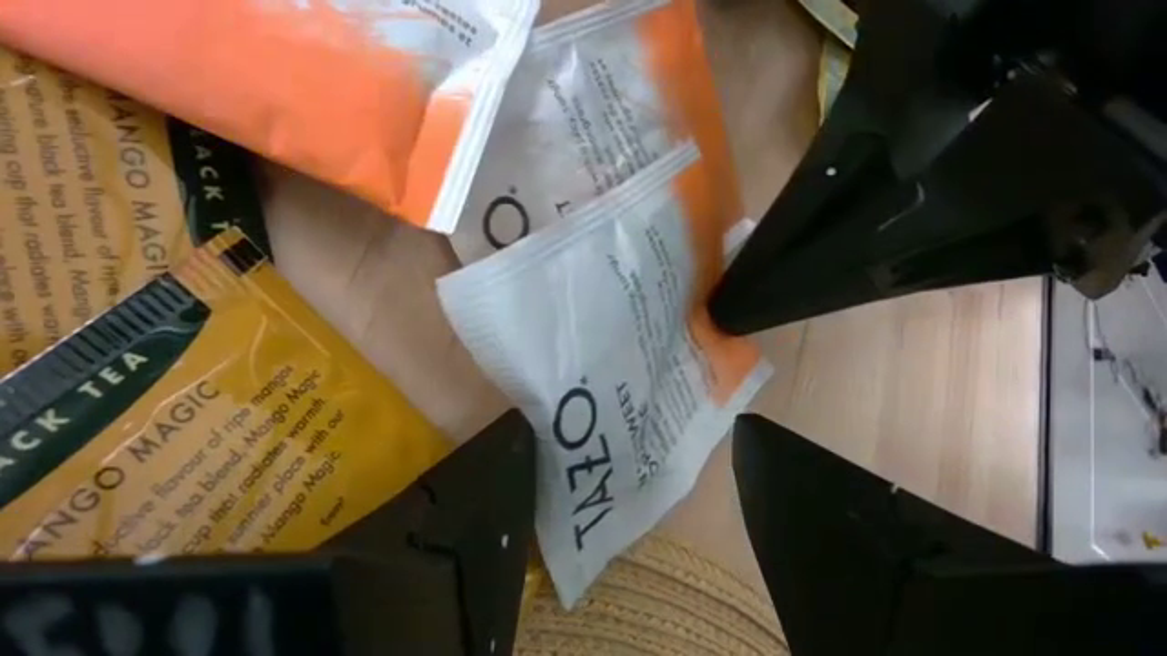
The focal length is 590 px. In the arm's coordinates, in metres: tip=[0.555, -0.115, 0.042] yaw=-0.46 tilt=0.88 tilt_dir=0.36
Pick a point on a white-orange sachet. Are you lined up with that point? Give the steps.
White-orange sachet: at (611, 390)
Going straight down, the gripper lands at: (618, 438)
Error right in the picture ≈ -0.003 m
Error up in the picture ≈ 0.009 m
Picture right, in the arm's axes = (cos(yaw), sin(yaw)) = (cos(-0.46), sin(-0.46)) = (0.896, -0.444)
Picture up, in the arm's axes = (-sin(yaw), cos(yaw)) = (0.444, 0.896)
Move = error right * picture right + error up * picture up = -0.003 * (0.896, -0.444) + 0.009 * (0.444, 0.896) = (0.001, 0.009) m
Target = tip + move = (0.555, -0.115) + (0.001, 0.009) = (0.556, -0.106) m
Distance to move = sqrt(0.001^2 + 0.009^2) = 0.009 m
Lined up (within 0.02 m)? 0.009 < 0.02, so yes
